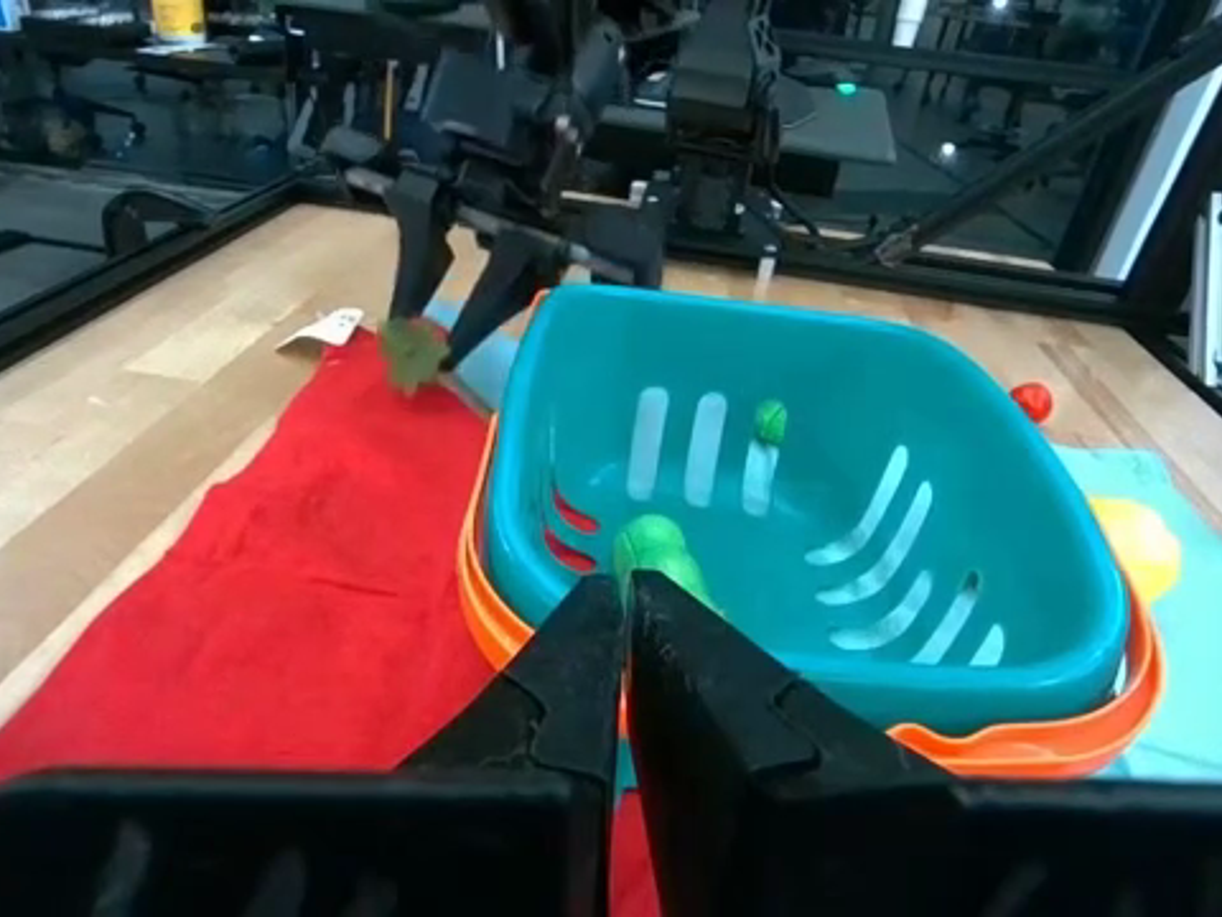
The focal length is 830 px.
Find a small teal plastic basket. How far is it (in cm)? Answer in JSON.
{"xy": [899, 543], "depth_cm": 31.6}
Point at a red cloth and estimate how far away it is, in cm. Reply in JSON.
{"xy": [281, 653], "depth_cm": 27.2}
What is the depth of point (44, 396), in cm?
39.6
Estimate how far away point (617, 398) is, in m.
0.36
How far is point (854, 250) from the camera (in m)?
0.69
